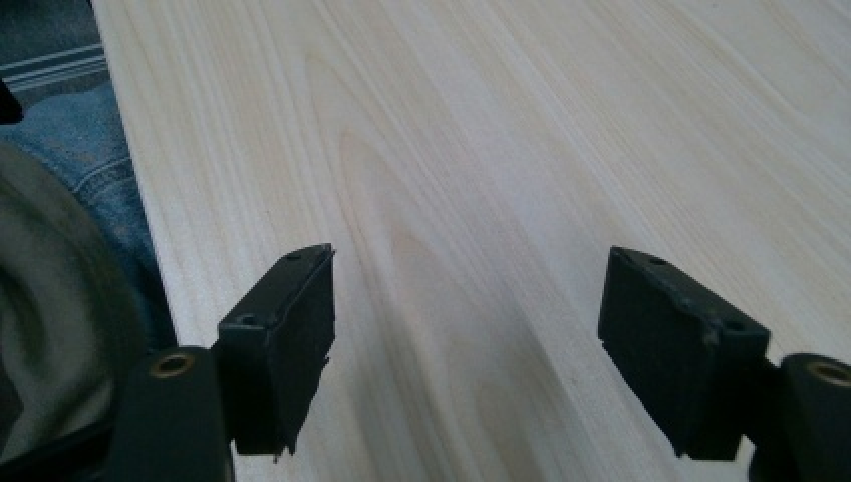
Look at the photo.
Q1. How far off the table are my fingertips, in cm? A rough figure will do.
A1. The drop is 2 cm.

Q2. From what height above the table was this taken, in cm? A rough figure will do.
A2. It's 12 cm up.

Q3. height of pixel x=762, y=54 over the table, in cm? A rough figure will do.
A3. Its height is 0 cm.

